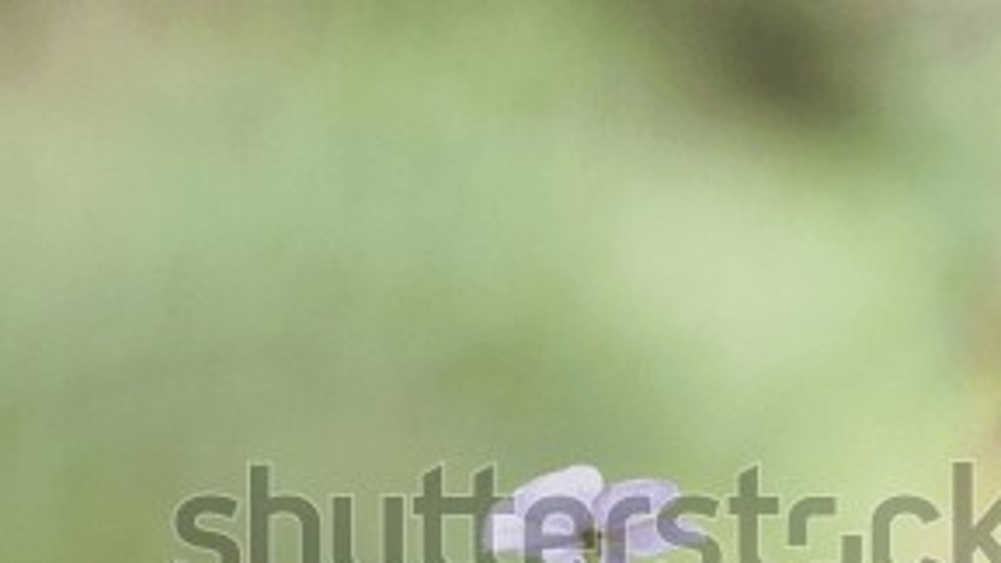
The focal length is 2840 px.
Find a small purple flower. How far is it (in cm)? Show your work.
Position in the image: (589, 523)
Endpoints: (484, 523), (700, 529)
Apparent size = sqrt((700 - 484)^2 + (529 - 523)^2) = 216 px
Real size: about 3.7 cm
Distance from the camera = focal length * real size / apparent size = 2840 * 3.7 / 216 = 48.6 cm
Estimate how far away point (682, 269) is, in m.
0.650
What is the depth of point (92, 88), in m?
0.654
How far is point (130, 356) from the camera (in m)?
0.645
